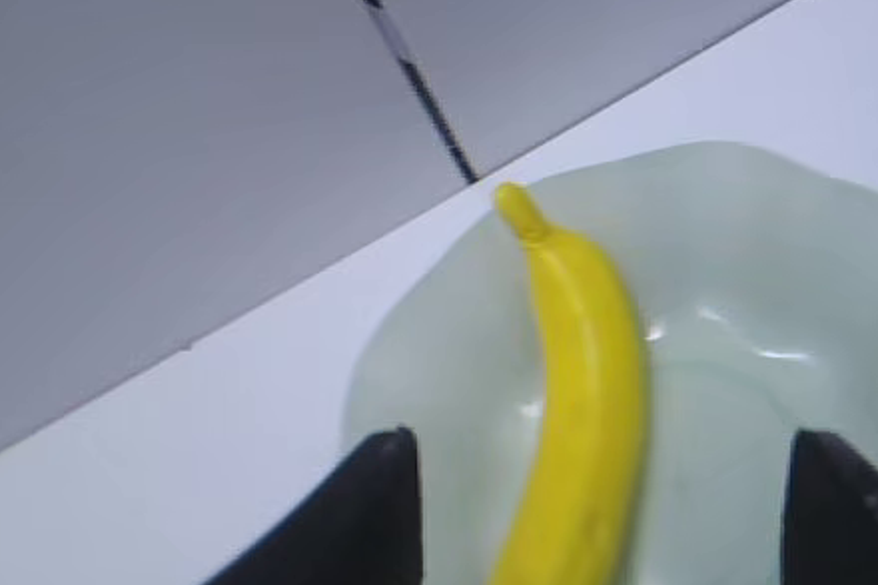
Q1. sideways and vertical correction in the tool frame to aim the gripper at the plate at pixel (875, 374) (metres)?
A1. Right by 0.098 meters and down by 0.090 meters

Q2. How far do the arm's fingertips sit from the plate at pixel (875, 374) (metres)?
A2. 0.234 meters

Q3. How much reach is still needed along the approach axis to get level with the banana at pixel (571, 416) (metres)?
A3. 0.183 meters

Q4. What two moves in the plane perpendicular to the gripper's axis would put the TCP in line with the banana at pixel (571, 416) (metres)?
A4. Left by 0.005 meters and down by 0.101 meters

